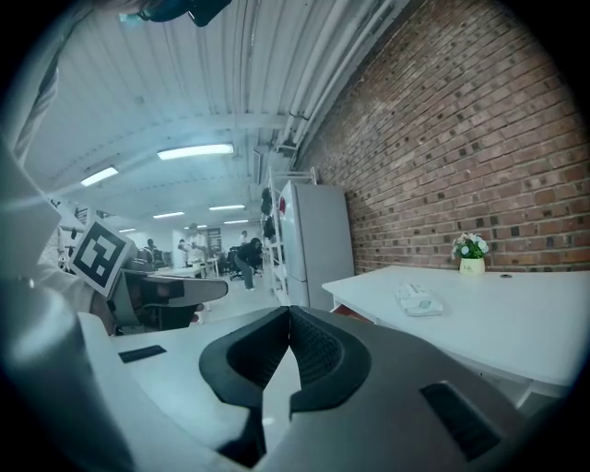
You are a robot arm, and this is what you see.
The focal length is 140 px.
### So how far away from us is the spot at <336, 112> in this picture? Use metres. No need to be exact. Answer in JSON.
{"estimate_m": 1.2}

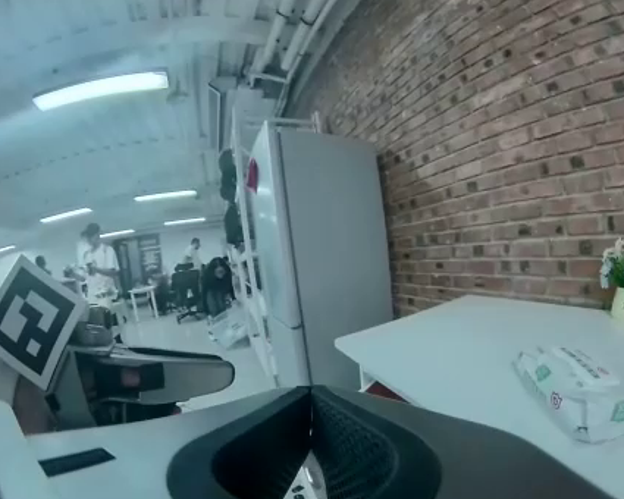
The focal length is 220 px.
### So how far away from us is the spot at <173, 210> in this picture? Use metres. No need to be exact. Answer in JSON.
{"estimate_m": 3.7}

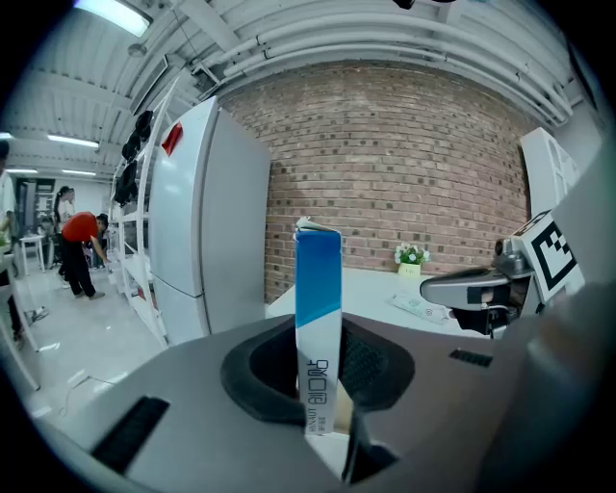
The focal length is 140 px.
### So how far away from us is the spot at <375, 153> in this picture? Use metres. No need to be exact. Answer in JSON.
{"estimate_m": 0.8}

